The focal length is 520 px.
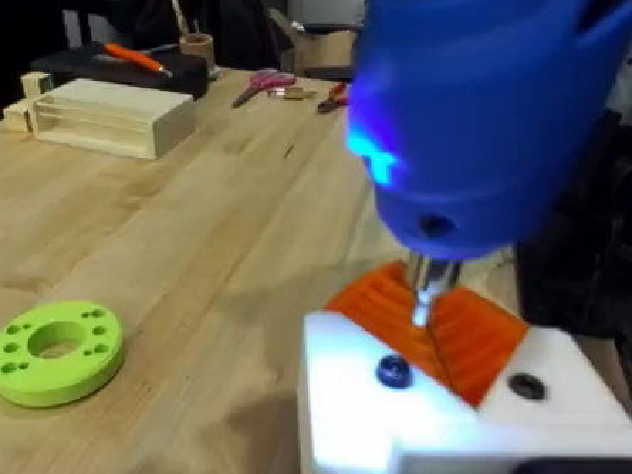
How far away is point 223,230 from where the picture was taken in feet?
1.69

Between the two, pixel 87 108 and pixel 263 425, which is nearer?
pixel 263 425

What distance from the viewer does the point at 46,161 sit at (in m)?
0.62

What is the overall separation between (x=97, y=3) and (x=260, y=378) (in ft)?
5.52

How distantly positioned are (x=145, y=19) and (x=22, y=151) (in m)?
1.00

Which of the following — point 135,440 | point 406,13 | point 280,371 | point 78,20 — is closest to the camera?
point 406,13

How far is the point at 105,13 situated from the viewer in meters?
1.66

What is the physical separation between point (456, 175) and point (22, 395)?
0.33m

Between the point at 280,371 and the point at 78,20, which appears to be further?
the point at 78,20

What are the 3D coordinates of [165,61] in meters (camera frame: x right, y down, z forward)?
(-0.231, -0.268, 0.778)

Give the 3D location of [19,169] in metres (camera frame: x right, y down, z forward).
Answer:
(-0.354, -0.080, 0.594)

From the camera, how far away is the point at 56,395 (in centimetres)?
31.7

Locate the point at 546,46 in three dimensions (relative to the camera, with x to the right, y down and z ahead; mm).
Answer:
(33, -28, 77)

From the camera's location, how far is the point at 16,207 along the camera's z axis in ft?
1.72

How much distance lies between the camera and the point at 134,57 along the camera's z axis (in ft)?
2.52

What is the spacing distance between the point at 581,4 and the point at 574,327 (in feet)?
1.32

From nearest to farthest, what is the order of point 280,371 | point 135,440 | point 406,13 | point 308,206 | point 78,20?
point 406,13 < point 135,440 < point 280,371 < point 308,206 < point 78,20

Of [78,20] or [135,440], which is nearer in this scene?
[135,440]

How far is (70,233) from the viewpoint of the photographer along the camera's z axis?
490mm

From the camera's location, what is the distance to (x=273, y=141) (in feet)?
2.35

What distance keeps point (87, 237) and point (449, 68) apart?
475 millimetres

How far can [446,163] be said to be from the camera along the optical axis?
0.295 feet

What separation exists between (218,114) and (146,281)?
0.42 m
